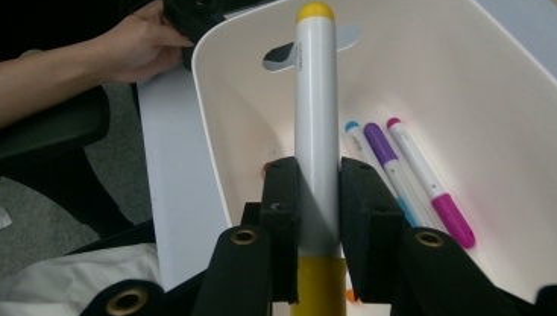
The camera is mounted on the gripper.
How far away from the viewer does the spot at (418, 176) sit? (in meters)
0.291m.
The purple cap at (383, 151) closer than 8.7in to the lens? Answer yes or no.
No.
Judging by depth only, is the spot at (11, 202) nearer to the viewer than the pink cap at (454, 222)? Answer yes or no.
No.
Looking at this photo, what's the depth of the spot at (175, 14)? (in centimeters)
30.6cm.
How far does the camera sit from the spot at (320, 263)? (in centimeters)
9.1cm.
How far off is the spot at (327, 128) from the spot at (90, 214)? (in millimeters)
535mm.
